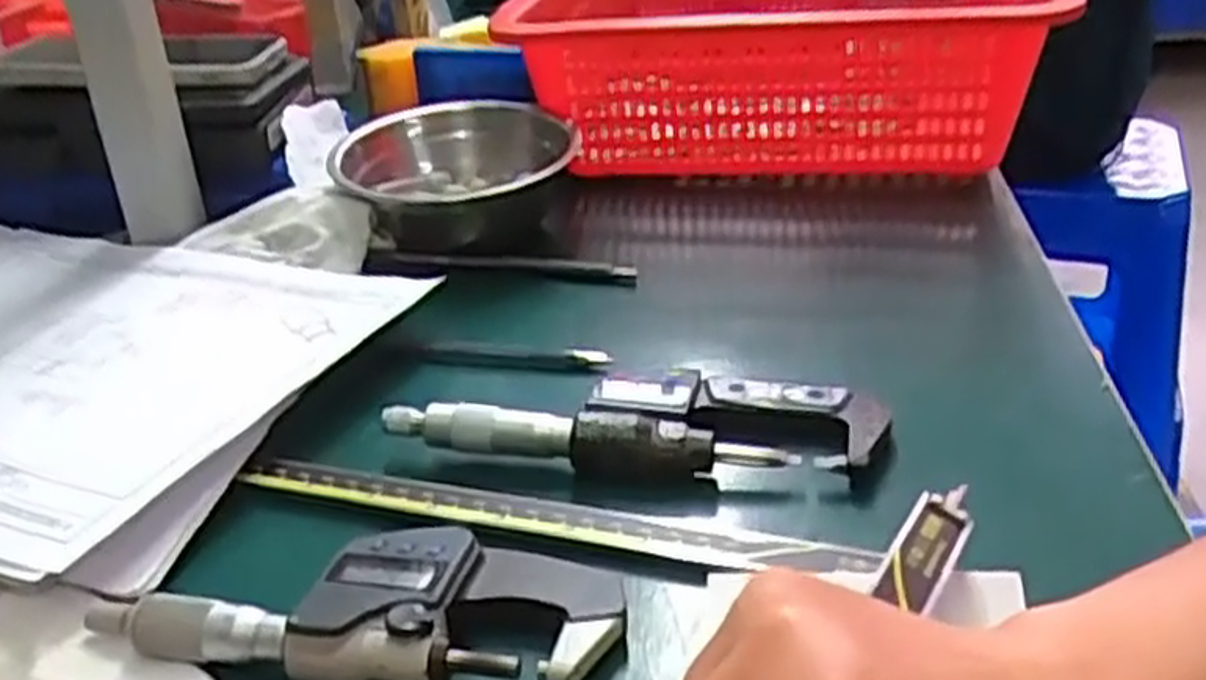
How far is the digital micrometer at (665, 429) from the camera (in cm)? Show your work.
Opposite edges: (383, 423), (890, 423)
Physical span ≈ 19.3 cm
Apparent span = 890 - 383 = 507 px
Focal length ≈ 1110 px
Distance from the camera = focal length × physical span / apparent span = 1110 × 19.3 / 507 = 42.3 cm
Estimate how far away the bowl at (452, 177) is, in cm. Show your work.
Opposite edges: (328, 156), (575, 156)
Physical span ≈ 13.1 cm
Apparent span = 575 - 328 = 247 px
Distance from the camera = focal length × physical span / apparent span = 1110 × 13.1 / 247 = 58.9 cm
